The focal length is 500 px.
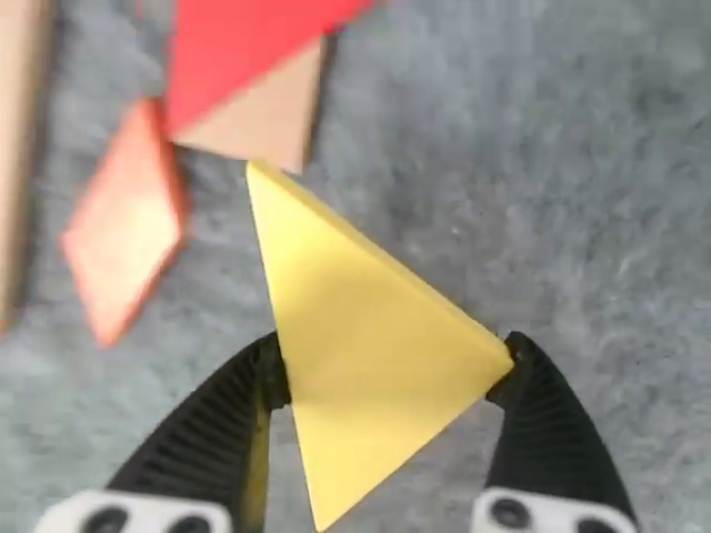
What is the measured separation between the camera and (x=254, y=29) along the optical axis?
121mm

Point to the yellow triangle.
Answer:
(356,355)

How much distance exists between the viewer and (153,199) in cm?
13.5

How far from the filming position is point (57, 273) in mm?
152

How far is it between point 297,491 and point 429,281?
94 millimetres

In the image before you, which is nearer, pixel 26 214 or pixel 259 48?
pixel 259 48

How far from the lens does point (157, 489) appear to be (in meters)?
0.078

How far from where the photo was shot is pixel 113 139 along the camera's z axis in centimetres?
13.8

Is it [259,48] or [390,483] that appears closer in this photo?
[259,48]

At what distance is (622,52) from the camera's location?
0.133 metres

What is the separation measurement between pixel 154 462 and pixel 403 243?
0.299 feet

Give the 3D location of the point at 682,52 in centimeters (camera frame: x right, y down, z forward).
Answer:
(8.4, -5.7, 13.4)

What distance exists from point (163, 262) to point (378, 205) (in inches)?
2.51

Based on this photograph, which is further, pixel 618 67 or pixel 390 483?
pixel 390 483

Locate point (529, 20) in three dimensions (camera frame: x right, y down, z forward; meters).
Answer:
(0.042, -0.064, 0.130)

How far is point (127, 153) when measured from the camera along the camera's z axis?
13.1cm

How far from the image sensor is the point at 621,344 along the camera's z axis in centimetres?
16.5
